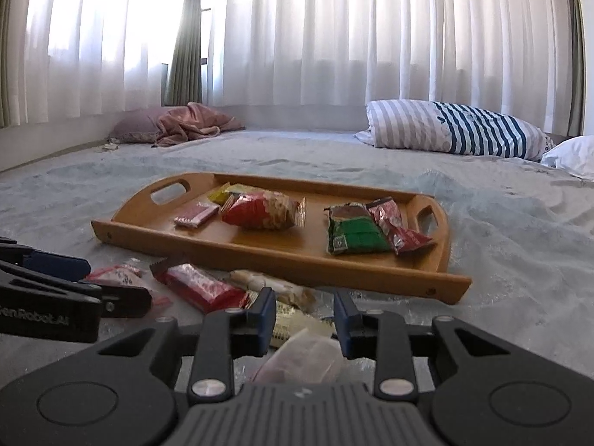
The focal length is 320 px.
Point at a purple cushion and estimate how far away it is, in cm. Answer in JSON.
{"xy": [138, 126], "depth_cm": 125.3}
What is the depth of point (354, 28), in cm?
152.6
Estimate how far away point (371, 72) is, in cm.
158.2
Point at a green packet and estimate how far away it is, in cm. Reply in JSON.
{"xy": [352, 232], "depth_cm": 30.3}
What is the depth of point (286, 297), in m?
0.22
